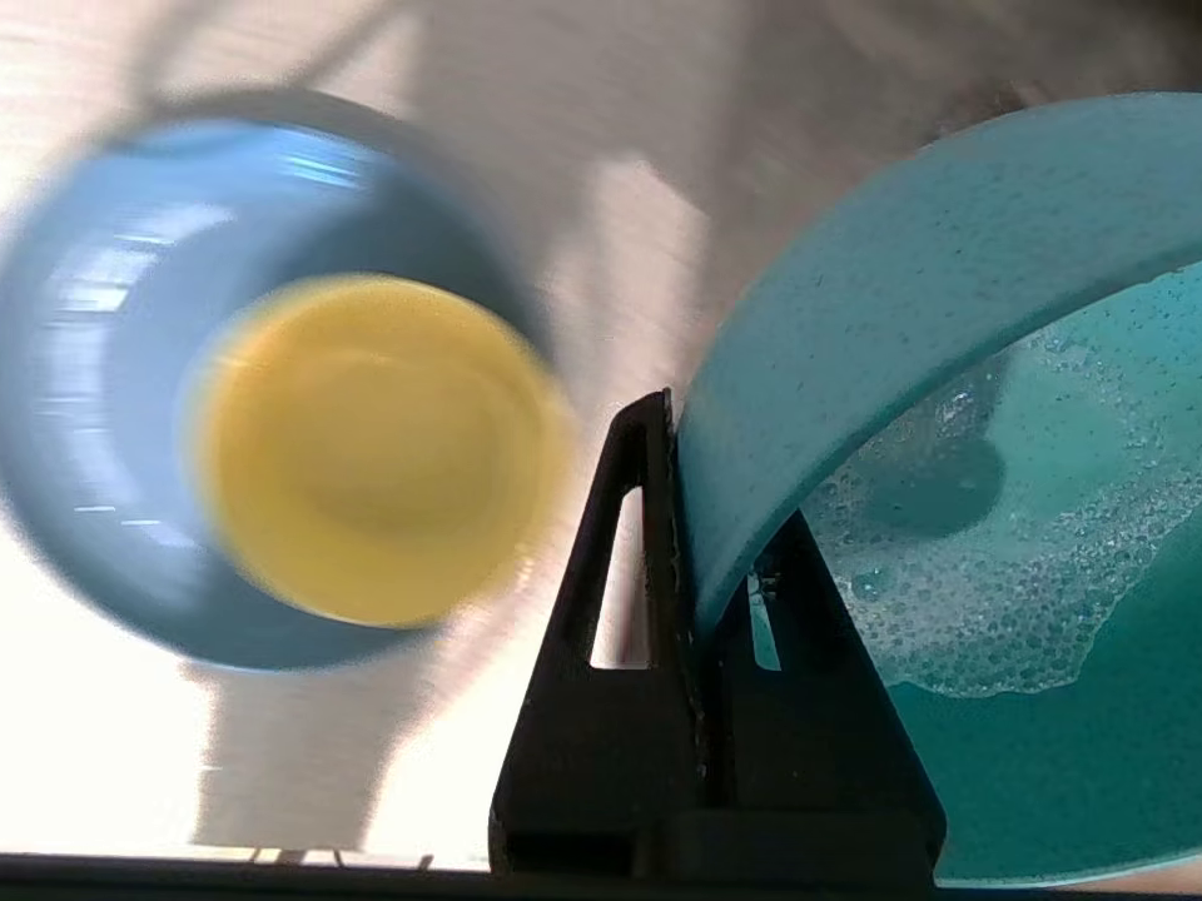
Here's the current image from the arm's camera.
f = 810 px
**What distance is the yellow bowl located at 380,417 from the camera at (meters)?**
Around 0.274 m.

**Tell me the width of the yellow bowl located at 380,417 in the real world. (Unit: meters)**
0.115 m or so.

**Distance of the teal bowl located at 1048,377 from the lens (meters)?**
Maybe 0.145 m.

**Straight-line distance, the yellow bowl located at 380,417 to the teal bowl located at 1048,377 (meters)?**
~0.201 m

